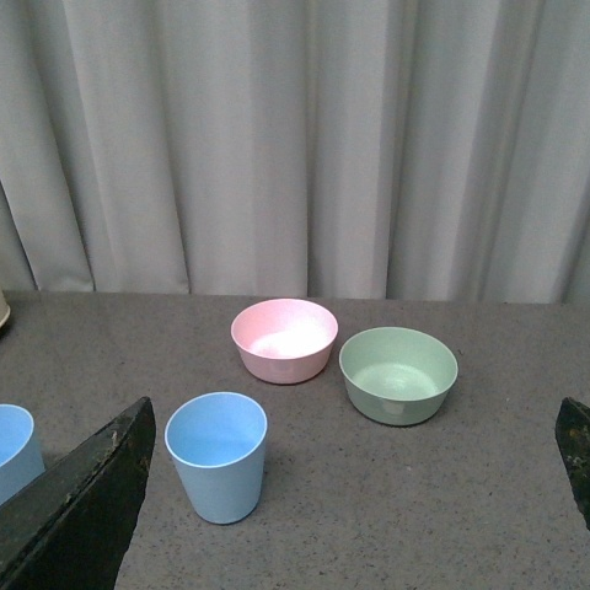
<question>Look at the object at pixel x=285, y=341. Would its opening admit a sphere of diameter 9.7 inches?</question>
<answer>No.</answer>
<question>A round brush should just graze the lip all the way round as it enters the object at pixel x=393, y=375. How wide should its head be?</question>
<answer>4.4 inches.</answer>
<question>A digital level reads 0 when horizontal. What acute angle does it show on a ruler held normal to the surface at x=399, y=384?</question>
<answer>78°.</answer>
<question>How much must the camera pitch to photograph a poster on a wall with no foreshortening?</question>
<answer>29°.</answer>
